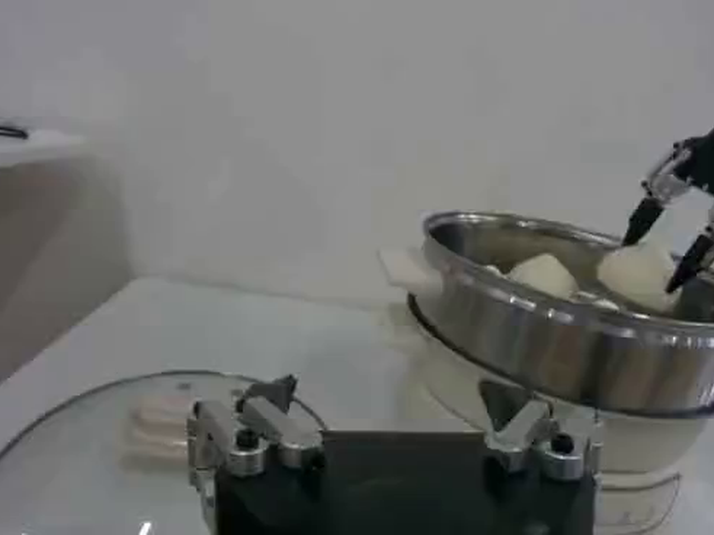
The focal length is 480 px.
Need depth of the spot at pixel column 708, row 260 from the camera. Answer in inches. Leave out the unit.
15.4
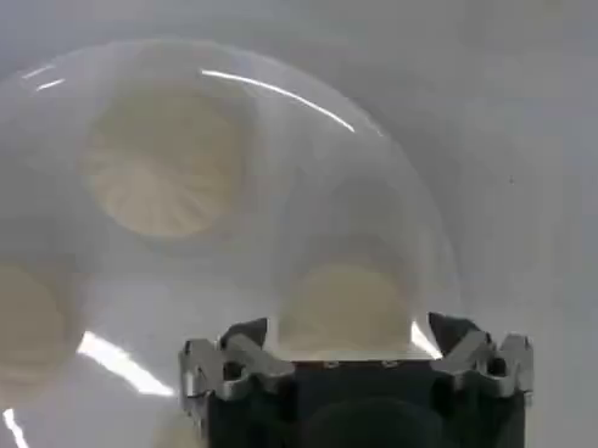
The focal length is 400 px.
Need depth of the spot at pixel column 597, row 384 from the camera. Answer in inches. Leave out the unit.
10.6
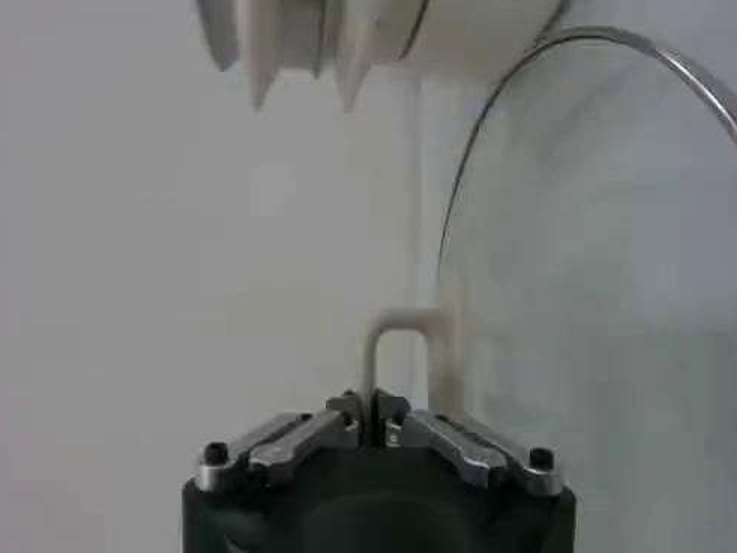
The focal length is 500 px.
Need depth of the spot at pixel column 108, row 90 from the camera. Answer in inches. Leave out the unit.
22.3
